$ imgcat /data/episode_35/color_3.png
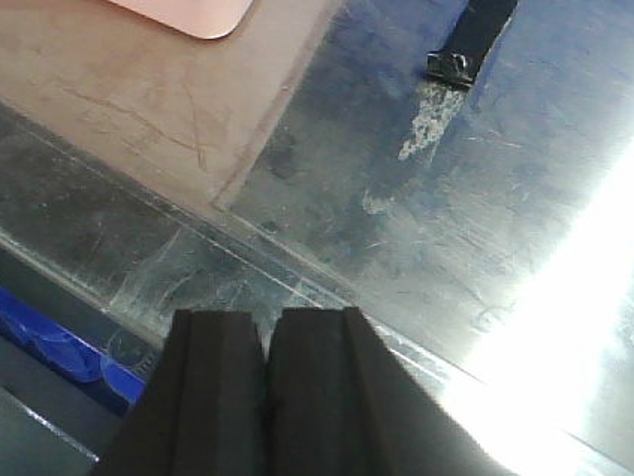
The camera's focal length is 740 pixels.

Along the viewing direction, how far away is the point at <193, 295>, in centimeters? The depth is 21.9 centimeters.
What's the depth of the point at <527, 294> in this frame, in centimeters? 23.1 centimeters or so.
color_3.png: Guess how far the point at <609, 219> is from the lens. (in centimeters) Close to 24.7 centimeters.
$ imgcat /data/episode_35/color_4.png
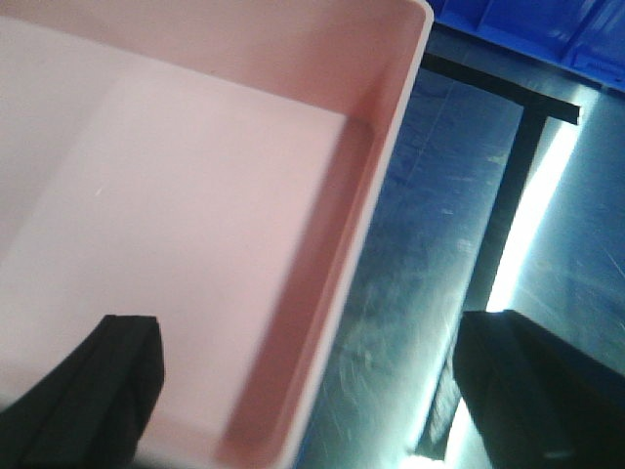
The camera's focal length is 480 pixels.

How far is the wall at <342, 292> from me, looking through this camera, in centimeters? I'd say 20.0 centimeters.
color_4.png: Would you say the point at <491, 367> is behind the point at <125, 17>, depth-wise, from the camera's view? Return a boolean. false
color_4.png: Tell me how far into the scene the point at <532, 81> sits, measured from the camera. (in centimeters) 37.1 centimeters or so.
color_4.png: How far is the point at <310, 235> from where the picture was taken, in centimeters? I'd say 30.0 centimeters.
